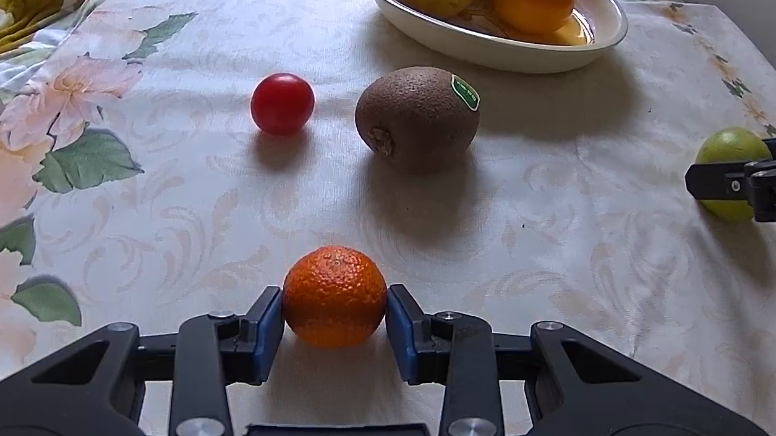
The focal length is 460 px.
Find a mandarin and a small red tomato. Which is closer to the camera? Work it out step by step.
Mandarin: at (335, 296), depth ≈ 13.2 cm
Small red tomato: at (282, 103), depth ≈ 21.6 cm
Depths: 13.2 < 21.6
Closer to the camera: mandarin
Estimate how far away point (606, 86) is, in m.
0.260
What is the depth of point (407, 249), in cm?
18.5
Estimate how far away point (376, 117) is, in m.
0.192
